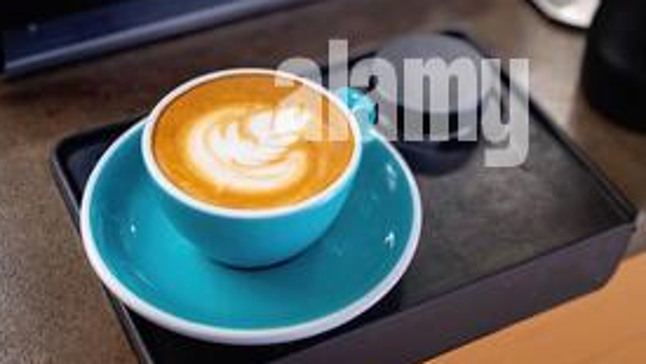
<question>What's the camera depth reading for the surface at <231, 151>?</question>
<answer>Approximately 750 mm.</answer>
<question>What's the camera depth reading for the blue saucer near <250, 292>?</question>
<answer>Approximately 746 mm.</answer>
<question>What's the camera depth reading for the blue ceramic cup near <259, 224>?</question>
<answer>Approximately 722 mm.</answer>
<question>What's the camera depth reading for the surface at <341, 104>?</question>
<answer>Approximately 774 mm.</answer>
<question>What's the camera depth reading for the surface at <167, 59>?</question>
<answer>Approximately 873 mm.</answer>
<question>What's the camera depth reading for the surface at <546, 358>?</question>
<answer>Approximately 886 mm.</answer>
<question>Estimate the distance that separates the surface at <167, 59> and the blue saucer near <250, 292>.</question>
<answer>Approximately 173 mm.</answer>
